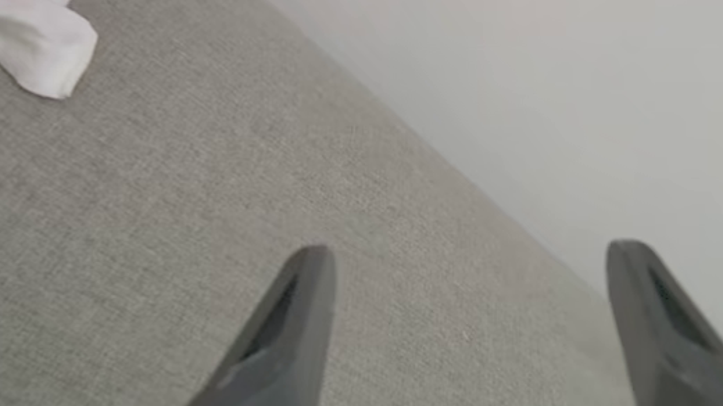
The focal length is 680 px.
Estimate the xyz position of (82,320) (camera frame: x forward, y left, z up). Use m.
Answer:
(0.215, 0.080, -0.034)

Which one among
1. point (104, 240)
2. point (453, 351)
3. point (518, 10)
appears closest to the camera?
point (104, 240)

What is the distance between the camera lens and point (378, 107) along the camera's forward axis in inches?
15.86

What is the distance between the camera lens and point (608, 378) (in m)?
0.367

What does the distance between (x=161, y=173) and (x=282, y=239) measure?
5.2 cm

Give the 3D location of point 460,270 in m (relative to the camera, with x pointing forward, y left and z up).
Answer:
(0.346, -0.050, -0.034)

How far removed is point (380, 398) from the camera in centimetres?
26.4

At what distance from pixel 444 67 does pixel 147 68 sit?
13.18 inches

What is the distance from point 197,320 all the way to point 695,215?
566 millimetres

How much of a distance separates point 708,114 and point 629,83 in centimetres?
8.4

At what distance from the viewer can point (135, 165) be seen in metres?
0.261

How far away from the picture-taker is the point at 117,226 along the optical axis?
9.49 inches

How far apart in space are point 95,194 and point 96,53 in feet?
0.233

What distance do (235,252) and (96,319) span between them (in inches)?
2.30

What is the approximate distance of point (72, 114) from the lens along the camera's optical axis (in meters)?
0.258

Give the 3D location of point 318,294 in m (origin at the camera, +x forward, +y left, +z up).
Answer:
(0.095, 0.006, -0.012)

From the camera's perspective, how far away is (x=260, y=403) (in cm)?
7.8

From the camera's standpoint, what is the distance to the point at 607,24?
1.784 ft

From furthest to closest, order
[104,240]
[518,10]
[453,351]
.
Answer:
[518,10], [453,351], [104,240]

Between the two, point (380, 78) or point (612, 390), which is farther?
point (380, 78)

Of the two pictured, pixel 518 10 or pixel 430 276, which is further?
pixel 518 10

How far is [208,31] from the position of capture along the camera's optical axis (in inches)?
13.51

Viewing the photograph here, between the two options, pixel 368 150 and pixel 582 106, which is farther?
pixel 582 106
